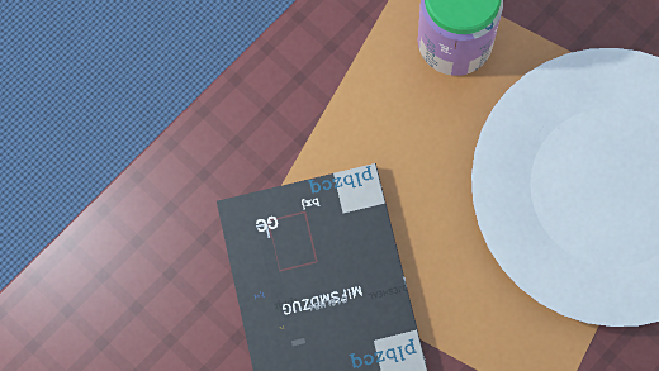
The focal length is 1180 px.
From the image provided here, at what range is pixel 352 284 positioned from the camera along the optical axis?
1055 millimetres

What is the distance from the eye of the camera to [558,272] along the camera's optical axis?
3.464 ft

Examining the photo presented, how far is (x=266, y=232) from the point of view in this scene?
3.509ft

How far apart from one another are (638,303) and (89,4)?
1.311 metres

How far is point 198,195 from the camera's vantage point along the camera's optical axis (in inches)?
43.24

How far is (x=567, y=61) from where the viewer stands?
1.093m

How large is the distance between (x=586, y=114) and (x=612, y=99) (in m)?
0.029

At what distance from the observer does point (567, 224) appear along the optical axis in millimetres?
1071

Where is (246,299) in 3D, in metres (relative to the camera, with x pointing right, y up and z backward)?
(-0.073, -0.101, -1.057)

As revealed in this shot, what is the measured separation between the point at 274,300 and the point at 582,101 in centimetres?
34.0

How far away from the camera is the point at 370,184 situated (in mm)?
1075

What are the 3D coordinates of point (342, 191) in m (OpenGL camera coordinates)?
(0.012, -0.006, -1.074)

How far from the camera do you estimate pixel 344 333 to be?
1.046 meters
